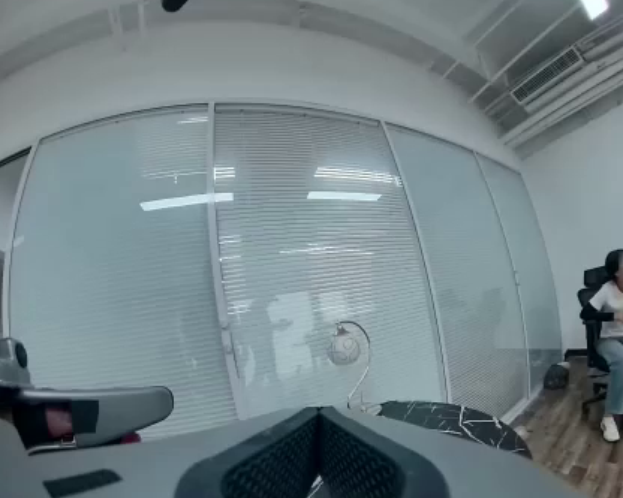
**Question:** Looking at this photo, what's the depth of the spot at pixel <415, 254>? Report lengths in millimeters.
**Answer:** 1199 millimeters

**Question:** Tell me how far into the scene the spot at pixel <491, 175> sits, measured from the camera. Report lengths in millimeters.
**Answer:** 1792 millimeters

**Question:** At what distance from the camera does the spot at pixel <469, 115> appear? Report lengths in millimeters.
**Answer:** 2052 millimeters

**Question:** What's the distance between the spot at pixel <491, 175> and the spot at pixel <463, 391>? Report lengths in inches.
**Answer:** 75.5 inches

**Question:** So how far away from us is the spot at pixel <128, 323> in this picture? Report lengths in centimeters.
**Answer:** 73.6 centimeters

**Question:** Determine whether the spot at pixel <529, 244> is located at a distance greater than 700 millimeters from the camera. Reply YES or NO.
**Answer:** YES

